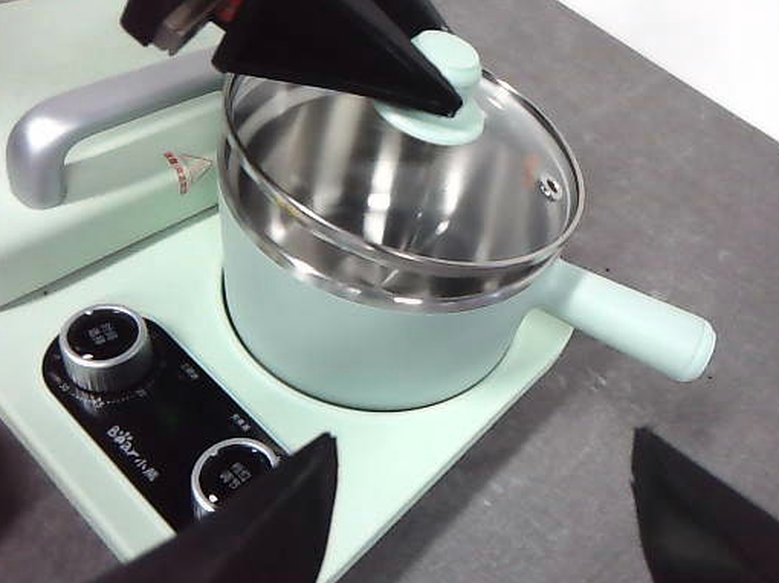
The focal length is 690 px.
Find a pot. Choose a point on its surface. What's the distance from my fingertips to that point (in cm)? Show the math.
Where the fingertips would meet: pixel (489, 454), depth ≈ 12.3 cm
Pot: pixel (355, 277), depth ≈ 25.3 cm
Ahead = object depth − fingertip depth = 25.3 − 12.3 = 13.0 cm
Right of the fingertips ≈ -4.8 cm
Down from the fingertips ≈ -3.4 cm
Straight-line distance = √(ahead² + right² + down²) = √(13.0² + (-4.8)² + (-3.4)²) = 14.3 cm
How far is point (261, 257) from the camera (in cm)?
26.2
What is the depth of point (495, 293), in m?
0.27
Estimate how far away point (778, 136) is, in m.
0.69
